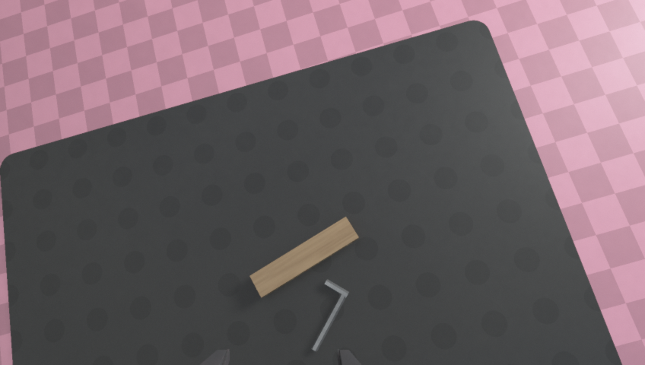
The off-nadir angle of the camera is 14°.
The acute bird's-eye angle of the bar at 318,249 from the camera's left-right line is 31°.
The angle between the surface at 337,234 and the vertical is 90°.
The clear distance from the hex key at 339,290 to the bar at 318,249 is 2 centimeters.
